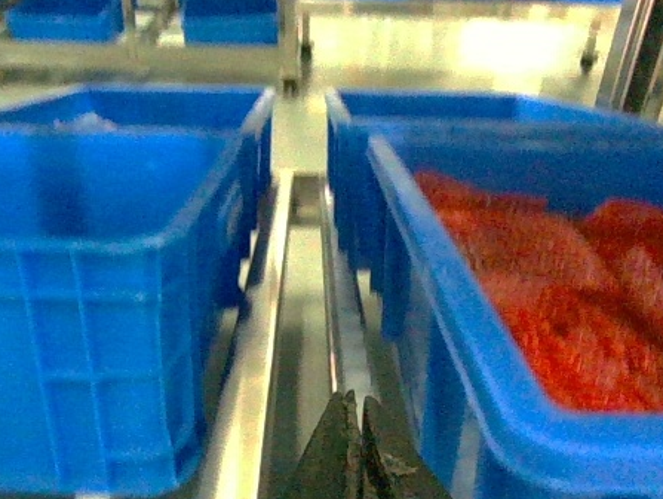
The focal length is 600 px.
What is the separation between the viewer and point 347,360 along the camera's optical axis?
523mm

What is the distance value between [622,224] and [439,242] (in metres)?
0.311

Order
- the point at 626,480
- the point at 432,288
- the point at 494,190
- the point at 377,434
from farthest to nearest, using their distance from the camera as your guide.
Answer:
1. the point at 494,190
2. the point at 432,288
3. the point at 626,480
4. the point at 377,434

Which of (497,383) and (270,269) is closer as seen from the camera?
(497,383)

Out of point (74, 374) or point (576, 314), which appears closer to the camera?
point (74, 374)

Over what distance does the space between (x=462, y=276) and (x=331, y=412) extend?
0.610 feet

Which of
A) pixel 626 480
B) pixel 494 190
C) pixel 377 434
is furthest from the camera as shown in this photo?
pixel 494 190

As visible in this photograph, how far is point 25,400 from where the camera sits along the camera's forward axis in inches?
12.28

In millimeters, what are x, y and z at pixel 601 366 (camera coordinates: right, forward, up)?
(134, 303, -58)

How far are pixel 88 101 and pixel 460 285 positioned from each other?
0.899 metres

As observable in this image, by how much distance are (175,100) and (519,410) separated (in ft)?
3.025

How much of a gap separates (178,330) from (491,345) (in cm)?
18.5

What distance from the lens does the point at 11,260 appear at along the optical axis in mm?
279

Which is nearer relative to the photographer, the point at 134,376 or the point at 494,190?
the point at 134,376

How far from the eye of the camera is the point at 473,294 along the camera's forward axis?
25.0 cm

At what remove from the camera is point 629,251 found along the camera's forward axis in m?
0.513

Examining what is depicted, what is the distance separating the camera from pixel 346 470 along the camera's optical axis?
0.079 meters

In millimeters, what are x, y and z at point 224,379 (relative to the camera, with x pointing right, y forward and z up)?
(-84, 458, -102)

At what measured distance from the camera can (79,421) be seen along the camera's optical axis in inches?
12.56

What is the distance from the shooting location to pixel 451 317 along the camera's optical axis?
237 mm

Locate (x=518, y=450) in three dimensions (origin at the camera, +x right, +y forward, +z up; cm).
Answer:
(5.2, 16.7, -5.6)

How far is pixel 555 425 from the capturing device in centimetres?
16.8

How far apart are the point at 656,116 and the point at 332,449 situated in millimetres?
954
